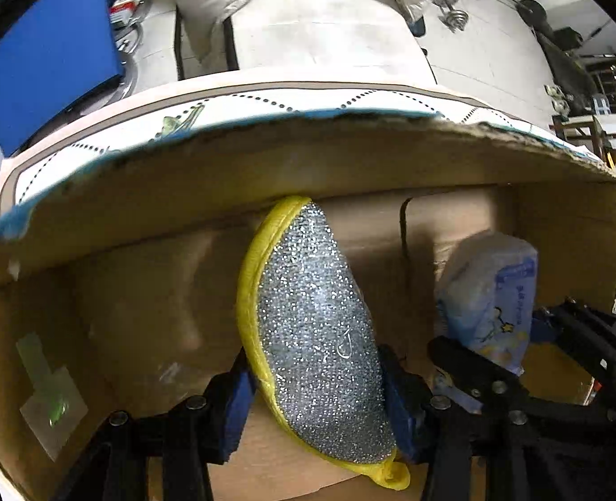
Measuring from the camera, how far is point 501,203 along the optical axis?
0.17 metres

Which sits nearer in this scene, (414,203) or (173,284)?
(173,284)

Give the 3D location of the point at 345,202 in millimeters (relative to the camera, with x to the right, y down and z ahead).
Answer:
(20, -26, 148)

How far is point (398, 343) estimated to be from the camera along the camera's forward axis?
0.560 feet

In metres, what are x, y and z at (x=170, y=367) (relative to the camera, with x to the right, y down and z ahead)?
(-0.080, 0.066, 0.134)

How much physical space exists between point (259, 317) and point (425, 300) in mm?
123

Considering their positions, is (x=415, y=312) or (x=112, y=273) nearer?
(x=112, y=273)

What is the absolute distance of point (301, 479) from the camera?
0.548 ft

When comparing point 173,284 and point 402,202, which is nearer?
point 173,284

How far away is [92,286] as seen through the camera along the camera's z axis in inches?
4.59

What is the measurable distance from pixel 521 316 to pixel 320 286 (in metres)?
0.11

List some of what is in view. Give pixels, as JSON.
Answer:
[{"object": "cardboard box", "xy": [267, 175]}]

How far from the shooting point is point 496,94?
3.248ft

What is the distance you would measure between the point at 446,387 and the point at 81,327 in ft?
0.72

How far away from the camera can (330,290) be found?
0.10 metres

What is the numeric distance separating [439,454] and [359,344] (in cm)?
5.3

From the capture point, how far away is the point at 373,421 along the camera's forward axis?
0.09 metres

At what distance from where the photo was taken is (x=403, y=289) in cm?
16.5
